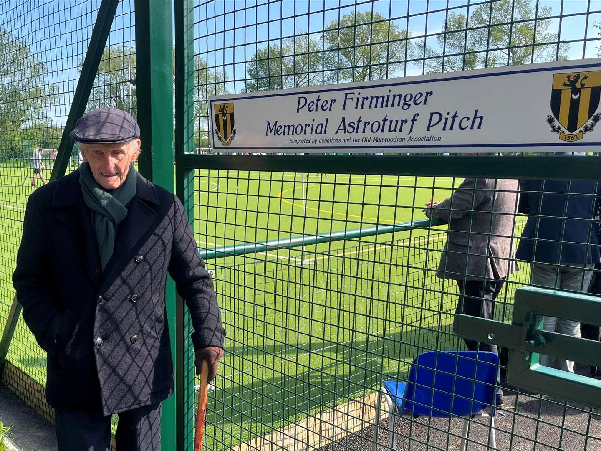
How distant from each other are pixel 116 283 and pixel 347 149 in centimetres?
112

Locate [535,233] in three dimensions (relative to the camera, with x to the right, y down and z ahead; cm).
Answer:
(72, 2, 150)

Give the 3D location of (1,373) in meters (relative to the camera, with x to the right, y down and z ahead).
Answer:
(-2.64, 1.31, 4.40)

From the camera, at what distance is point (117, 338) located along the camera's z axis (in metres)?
2.14

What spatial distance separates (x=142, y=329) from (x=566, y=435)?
10.5 ft

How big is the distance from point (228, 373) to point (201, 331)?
93.4 inches

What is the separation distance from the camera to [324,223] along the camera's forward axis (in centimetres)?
1420

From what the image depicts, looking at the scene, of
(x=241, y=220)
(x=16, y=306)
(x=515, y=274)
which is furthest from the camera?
(x=241, y=220)

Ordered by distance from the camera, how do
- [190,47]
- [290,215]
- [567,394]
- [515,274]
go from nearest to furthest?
1. [567,394]
2. [290,215]
3. [190,47]
4. [515,274]

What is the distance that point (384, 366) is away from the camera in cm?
495

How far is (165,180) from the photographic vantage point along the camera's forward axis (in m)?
2.72

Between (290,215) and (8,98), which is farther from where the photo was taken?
(8,98)

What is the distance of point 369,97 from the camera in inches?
72.7

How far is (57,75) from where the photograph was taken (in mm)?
3437

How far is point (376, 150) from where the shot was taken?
186 centimetres

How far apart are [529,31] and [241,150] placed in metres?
1.33

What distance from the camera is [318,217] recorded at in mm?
2038

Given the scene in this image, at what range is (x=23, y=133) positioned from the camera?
394 cm

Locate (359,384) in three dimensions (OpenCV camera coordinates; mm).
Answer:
(236, 629, 1950)

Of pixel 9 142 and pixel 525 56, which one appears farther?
pixel 9 142

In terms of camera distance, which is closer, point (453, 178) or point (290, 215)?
point (453, 178)

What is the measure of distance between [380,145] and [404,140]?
4.2 inches

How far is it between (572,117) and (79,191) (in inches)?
73.6
